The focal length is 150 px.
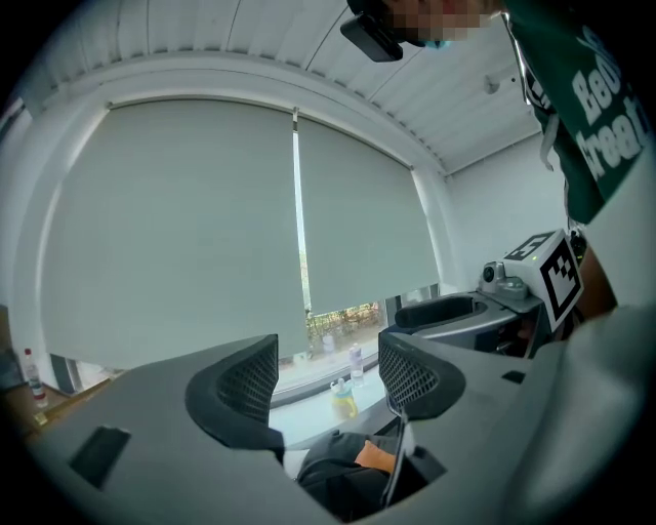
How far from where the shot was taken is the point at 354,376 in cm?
89.9

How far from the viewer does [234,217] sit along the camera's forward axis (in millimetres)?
760

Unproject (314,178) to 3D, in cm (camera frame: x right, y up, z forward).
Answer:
(-13.0, 58.9, 110.3)

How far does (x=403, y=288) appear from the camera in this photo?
1370 millimetres

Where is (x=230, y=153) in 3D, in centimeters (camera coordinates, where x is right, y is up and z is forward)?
(-67.3, 68.6, 80.8)

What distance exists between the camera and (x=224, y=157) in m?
0.79

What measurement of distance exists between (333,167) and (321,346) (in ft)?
4.90

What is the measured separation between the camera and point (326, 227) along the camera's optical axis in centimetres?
105.8

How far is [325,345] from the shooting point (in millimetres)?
1122

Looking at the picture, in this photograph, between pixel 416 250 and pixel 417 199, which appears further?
pixel 417 199

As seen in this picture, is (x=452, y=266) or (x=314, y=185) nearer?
(x=314, y=185)

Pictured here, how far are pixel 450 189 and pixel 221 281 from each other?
156.48 inches

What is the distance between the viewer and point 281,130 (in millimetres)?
1055

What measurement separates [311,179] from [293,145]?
368 millimetres

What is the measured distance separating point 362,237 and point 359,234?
0.122ft

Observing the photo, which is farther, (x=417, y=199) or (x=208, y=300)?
(x=417, y=199)

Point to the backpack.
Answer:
[344,477]

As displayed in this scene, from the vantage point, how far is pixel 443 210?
197.2cm
